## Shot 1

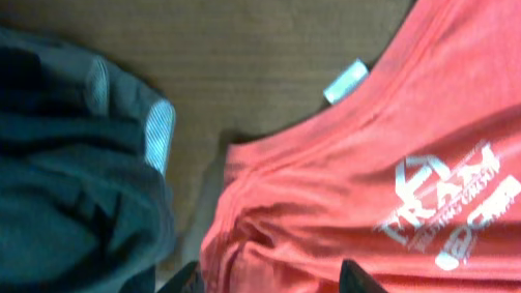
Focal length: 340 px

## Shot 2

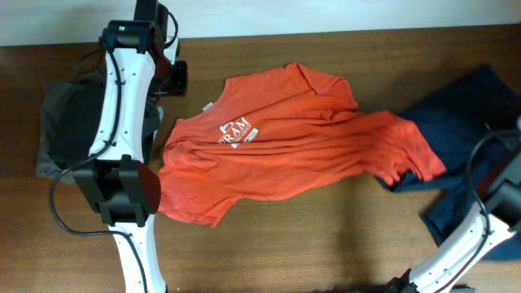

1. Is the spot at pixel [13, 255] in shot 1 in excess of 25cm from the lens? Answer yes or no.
no
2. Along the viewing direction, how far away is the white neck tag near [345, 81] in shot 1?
23.7cm
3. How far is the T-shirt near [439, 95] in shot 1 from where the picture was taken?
23.2cm
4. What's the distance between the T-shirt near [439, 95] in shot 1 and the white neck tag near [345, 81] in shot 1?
6.7cm
